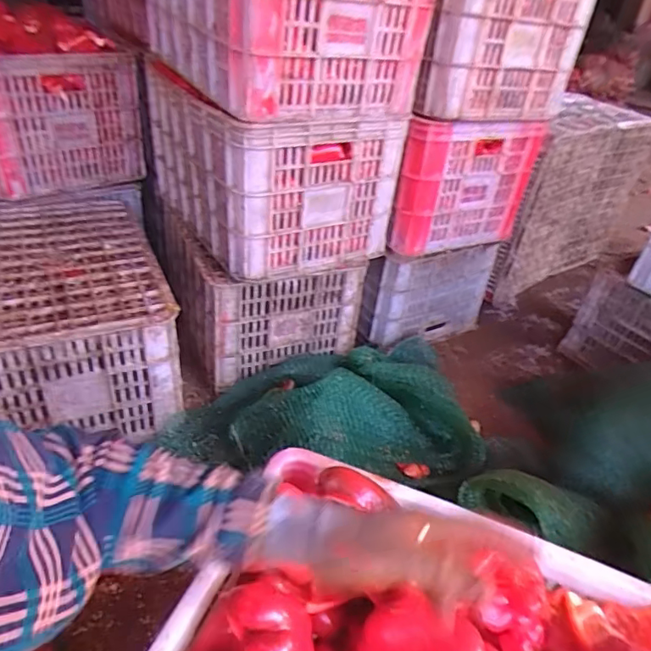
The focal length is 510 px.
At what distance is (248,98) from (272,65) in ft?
0.205

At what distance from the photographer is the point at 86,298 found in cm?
85.0

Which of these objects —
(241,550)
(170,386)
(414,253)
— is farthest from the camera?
(414,253)

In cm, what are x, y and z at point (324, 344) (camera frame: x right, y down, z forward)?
(-0.3, 4.3, 114.9)

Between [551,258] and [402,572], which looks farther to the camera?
[551,258]

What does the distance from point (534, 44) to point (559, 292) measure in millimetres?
913

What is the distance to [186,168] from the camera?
38.59 inches

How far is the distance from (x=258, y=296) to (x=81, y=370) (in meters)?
0.341

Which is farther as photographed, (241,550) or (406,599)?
(406,599)

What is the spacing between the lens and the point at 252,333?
1.042 meters

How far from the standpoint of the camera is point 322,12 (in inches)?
28.72

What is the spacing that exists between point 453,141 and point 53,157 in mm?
817

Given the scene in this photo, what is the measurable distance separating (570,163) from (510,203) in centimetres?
32.6

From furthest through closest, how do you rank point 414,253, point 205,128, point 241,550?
point 414,253 > point 205,128 > point 241,550

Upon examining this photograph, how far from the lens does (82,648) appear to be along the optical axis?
69.6cm

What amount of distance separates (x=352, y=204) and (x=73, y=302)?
51.5 centimetres

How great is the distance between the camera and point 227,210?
2.831 ft

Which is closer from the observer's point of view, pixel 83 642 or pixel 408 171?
pixel 83 642

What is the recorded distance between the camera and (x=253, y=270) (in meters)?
0.926

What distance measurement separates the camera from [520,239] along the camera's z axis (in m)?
1.439

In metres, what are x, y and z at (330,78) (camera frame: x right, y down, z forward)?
(0.007, -0.387, 0.805)

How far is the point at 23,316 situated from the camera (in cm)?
79.3

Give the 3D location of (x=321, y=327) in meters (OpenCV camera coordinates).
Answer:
(-0.008, 0.005, 1.115)
